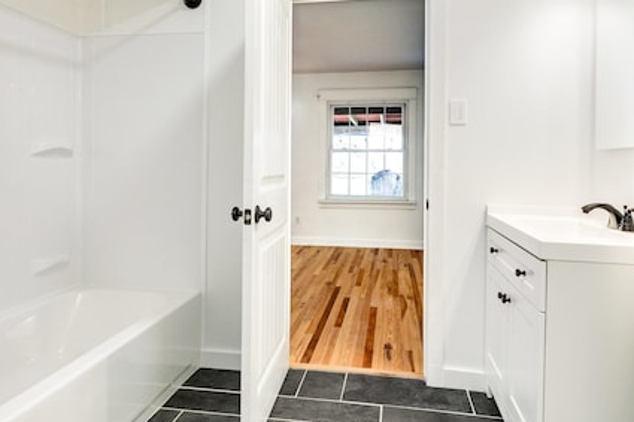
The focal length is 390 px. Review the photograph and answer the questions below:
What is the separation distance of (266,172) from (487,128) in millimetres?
1102

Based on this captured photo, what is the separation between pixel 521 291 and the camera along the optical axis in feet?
4.63

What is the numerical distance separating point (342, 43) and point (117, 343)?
3.40m

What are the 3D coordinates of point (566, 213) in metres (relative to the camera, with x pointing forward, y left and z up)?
(1.83, -1.17, 0.00)

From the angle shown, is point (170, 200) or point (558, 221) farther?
point (170, 200)

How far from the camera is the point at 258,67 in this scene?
140cm

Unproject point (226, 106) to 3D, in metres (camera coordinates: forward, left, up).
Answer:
(2.08, 0.49, 0.58)

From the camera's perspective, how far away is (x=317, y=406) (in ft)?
5.99

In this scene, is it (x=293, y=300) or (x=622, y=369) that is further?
(x=293, y=300)

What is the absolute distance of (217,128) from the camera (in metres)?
2.10

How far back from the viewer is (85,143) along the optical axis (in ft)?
7.23

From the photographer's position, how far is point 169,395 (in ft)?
6.29

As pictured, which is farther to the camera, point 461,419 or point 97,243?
point 97,243

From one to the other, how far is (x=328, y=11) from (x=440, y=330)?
2521 millimetres

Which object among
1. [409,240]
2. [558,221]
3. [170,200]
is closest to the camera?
[558,221]

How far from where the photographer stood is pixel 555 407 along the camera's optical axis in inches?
48.5

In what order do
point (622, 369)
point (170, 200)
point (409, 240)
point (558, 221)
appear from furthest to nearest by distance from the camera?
point (409, 240)
point (170, 200)
point (558, 221)
point (622, 369)

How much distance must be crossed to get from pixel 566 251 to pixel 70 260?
7.75ft

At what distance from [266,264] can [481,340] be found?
1.13 metres

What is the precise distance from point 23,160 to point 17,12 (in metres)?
0.70

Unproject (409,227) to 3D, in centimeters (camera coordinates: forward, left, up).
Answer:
(517, -123, -19)

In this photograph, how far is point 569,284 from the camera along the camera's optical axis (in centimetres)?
120

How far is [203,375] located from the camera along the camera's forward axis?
6.98 ft
